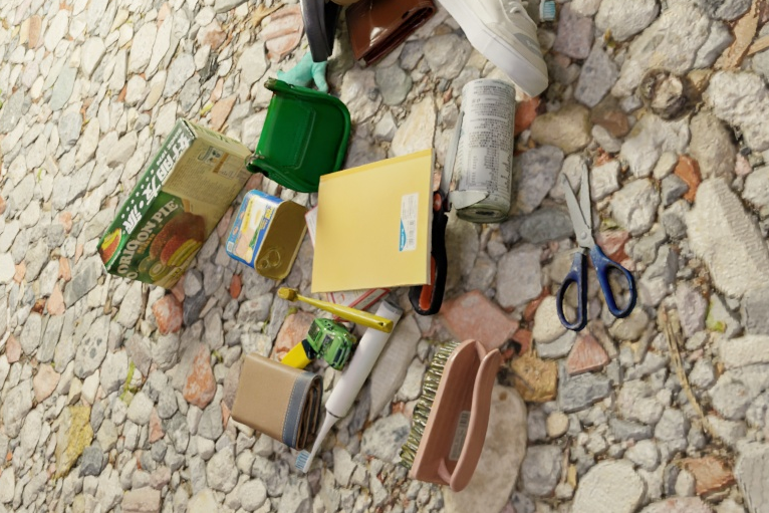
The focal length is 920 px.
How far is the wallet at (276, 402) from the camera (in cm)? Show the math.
Edges: (235, 391), (321, 419)
Real span across the view ≈ 10.7 cm
Span in pixels = sqrt((321 - 235)^2 + (419 - 391)^2) = 90 px
Depth = focal length * real span / span in pixels = 920 * 10.7 / 90 = 109.4 cm
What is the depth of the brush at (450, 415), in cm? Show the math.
Edges: (475, 341), (431, 483)
Real span across the view ≈ 14.6 cm
Span in pixels = sqrt((475 - 431)^2 + (483 - 341)^2) = 149 px
Depth = focal length * real span / span in pixels = 920 * 14.6 / 149 = 90.1 cm
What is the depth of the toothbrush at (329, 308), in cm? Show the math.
Edges: (277, 292), (393, 328)
Real span across the view ≈ 13.9 cm
Span in pixels = sqrt((393 - 277)^2 + (328 - 292)^2) = 121 px
Depth = focal length * real span / span in pixels = 920 * 13.9 / 121 = 105.7 cm
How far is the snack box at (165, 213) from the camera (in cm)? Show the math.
Edges: (223, 134), (124, 277)
Real span across the view ≈ 24.4 cm
Span in pixels = sqrt((223 - 124)^2 + (277 - 134)^2) = 174 px
Depth = focal length * real span / span in pixels = 920 * 24.4 / 174 = 129.0 cm
